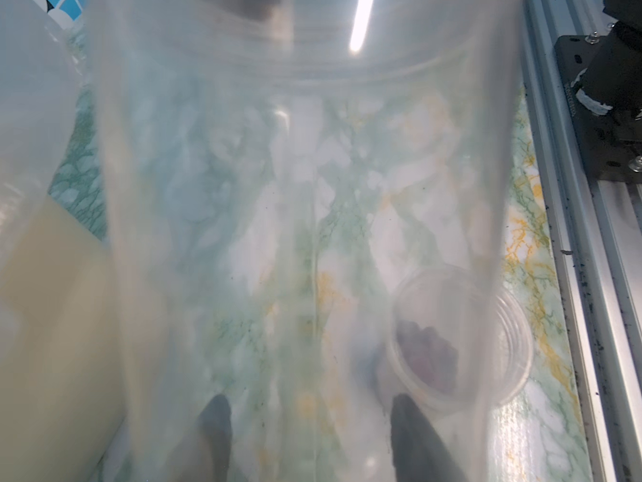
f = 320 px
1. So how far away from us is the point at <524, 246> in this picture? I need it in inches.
11.1 inches
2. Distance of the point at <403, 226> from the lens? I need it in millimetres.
294 millimetres
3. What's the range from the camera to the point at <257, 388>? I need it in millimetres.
244 millimetres
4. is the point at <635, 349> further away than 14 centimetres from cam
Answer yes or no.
yes
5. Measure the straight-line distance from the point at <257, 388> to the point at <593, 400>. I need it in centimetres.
23.4 centimetres
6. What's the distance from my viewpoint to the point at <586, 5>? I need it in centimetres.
43.1 centimetres
